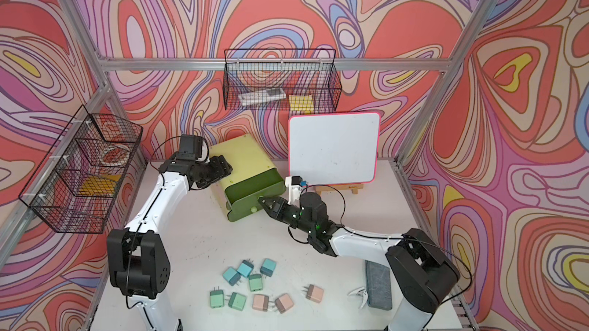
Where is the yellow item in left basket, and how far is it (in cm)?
(105, 184), 72.4 cm
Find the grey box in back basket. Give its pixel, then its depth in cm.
(258, 96), 90.1 cm
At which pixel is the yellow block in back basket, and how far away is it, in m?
(308, 107), 0.847 m
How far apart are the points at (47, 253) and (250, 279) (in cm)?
56.6
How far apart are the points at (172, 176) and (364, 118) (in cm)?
73.6
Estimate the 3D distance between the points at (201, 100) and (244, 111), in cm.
17.2
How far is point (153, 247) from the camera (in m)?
0.47
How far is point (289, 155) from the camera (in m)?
1.02
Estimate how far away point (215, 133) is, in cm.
115.5
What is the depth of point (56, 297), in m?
0.74
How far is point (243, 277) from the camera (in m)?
0.88
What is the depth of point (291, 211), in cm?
77.3
